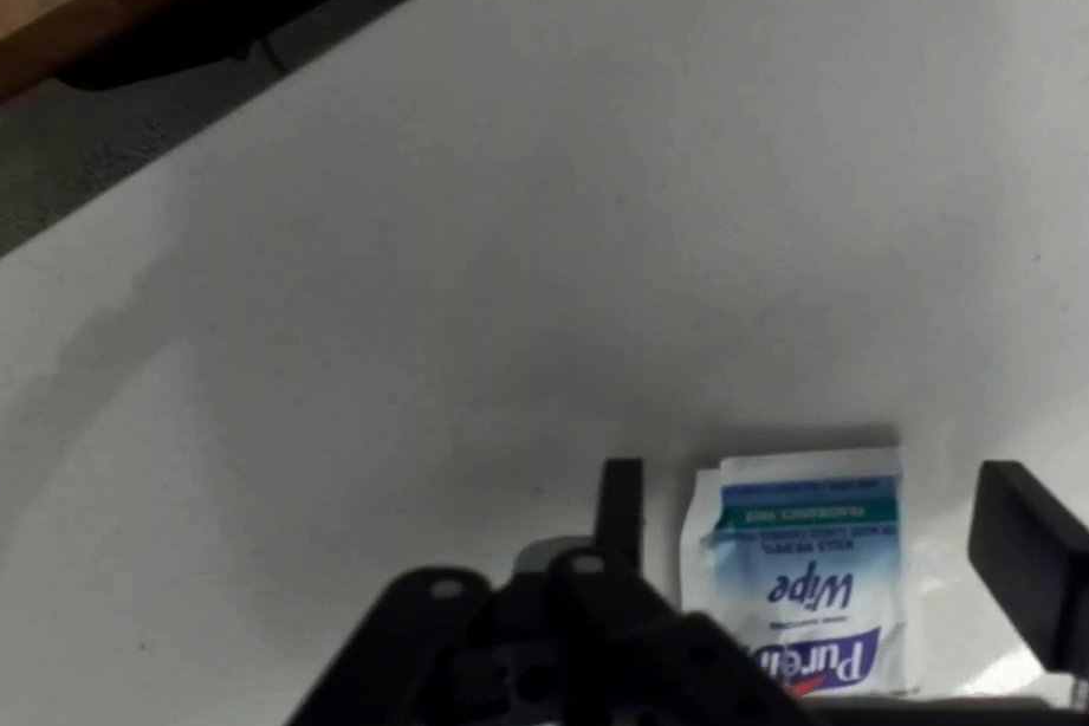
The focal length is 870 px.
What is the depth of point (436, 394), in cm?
17.3
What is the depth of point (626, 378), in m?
0.17
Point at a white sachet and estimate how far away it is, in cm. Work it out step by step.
Pixel: (815, 553)
Edges: (681, 577), (902, 570)
Size in pixels = sqrt((902 - 681)**2 + (577 - 570)**2) = 221 px
Actual size ~ 4.4 cm
Distance from the camera = focal length * actual size / size in pixels = 870 * 4.4 / 221 = 17.3 cm
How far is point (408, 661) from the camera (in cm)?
9.9
